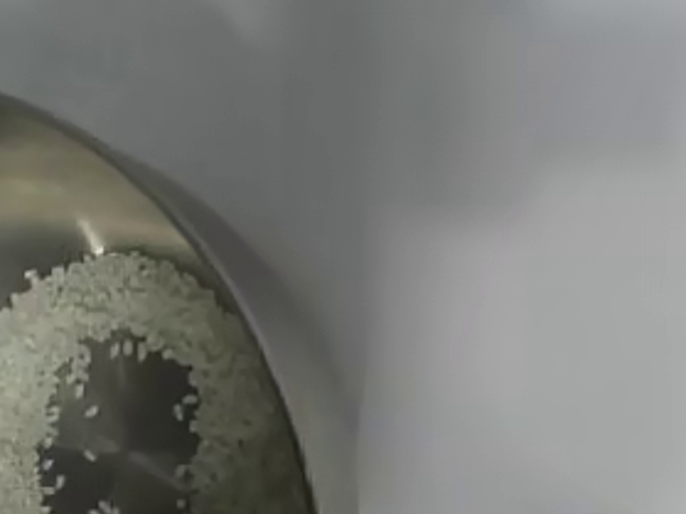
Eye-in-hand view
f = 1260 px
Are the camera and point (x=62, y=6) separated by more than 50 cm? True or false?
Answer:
false
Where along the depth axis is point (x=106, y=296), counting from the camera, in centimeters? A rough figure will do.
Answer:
roughly 32 cm
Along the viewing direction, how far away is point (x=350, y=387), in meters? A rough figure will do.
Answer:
roughly 0.30 m
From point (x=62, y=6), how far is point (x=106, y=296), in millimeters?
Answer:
roughly 77 mm
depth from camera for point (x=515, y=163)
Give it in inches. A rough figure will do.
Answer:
roughly 11 in
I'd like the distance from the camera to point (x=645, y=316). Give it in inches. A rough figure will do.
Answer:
roughly 11 in
